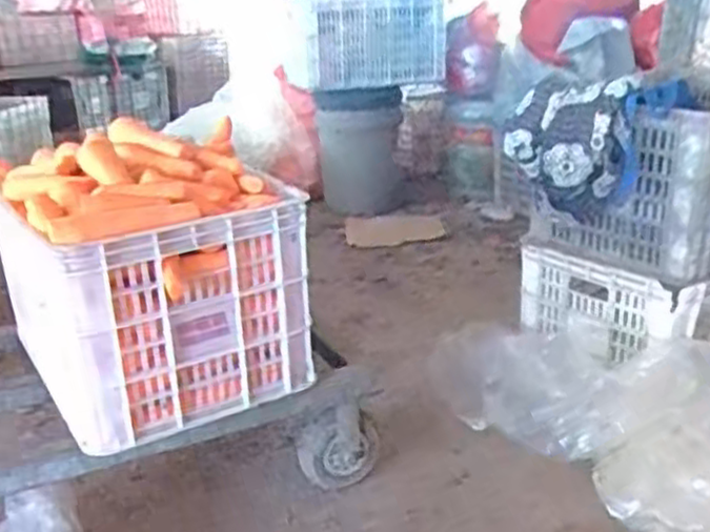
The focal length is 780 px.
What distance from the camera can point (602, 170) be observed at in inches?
48.85

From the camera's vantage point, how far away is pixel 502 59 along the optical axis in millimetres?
2575

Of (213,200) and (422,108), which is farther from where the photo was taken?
(422,108)

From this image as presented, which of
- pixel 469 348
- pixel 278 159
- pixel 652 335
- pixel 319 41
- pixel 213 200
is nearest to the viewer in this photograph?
pixel 213 200

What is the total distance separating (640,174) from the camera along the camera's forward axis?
1223 millimetres

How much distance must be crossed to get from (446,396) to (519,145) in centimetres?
46.4

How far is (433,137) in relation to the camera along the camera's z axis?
285.0cm

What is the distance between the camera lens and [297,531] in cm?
115.1

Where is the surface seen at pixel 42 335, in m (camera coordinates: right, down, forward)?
(-0.420, 0.094, 1.042)

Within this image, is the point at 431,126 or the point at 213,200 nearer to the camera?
the point at 213,200

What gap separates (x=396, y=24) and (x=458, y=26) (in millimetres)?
304

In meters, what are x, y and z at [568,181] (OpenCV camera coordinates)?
(0.347, -0.138, 1.276)

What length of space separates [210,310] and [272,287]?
8.6cm

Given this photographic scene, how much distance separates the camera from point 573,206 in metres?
1.322

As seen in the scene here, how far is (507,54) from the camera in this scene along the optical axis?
2557 mm

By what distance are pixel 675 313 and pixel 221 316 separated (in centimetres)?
74.5

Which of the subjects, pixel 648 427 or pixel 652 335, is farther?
pixel 652 335

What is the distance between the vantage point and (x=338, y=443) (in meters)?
1.208

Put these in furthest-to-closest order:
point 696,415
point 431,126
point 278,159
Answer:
point 431,126
point 278,159
point 696,415

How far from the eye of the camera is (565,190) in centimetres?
130.0

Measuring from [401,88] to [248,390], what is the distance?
1635 mm

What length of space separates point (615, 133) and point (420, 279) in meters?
0.825

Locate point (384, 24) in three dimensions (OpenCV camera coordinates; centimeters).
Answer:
(8.8, -72.5, 234.8)
